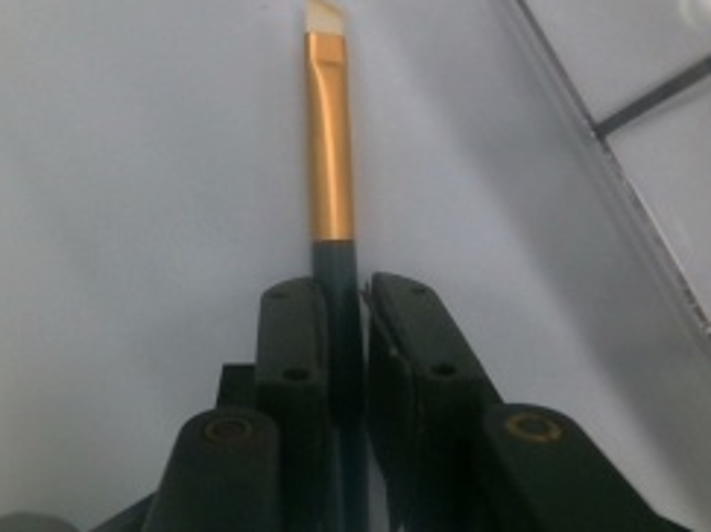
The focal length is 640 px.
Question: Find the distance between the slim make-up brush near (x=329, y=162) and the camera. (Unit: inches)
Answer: roughly 4.3 in

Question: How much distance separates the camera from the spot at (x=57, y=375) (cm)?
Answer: roughly 10.7 cm

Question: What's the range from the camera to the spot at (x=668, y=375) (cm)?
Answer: roughly 11.6 cm

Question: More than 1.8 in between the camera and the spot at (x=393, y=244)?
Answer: yes

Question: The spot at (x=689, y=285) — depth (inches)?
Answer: roughly 4.5 in

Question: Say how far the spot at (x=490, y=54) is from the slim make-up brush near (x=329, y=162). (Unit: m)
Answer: roughly 0.035 m

